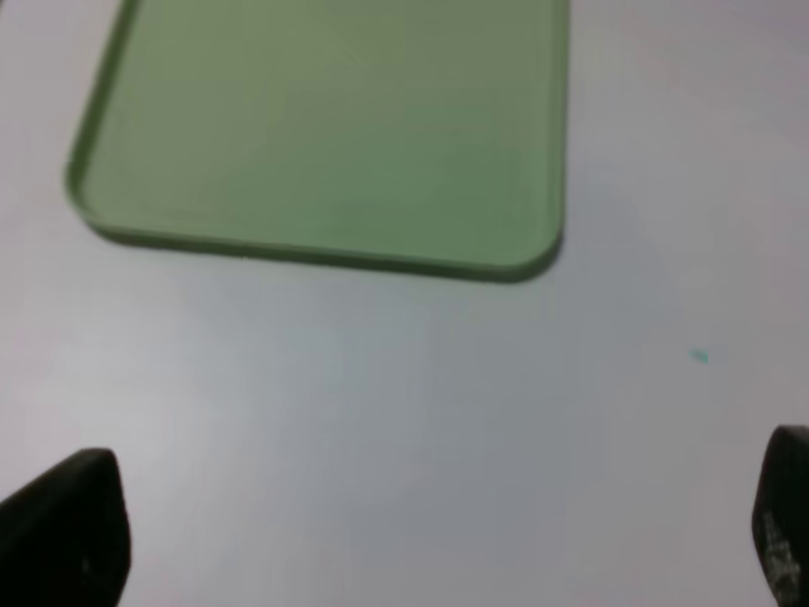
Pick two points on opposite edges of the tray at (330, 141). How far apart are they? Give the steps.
Physical size ≈ 26.8 cm
Edges: (81, 129), (564, 141)
Apparent size = √((564 − 81)² + (141 − 129)²) = 483 px
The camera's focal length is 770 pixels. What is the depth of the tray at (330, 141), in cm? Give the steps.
Distance from the camera = focal length × physical size ÷ apparent size = 770 × 26.8 ÷ 483 = 42.7 cm
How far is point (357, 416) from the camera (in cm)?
37.3
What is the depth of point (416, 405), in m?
0.377
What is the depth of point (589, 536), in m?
0.358
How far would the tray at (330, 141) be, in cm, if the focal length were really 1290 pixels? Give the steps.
Distance from the camera = focal length × physical size ÷ apparent size = 1290 × 26.8 ÷ 483 = 71.6 cm
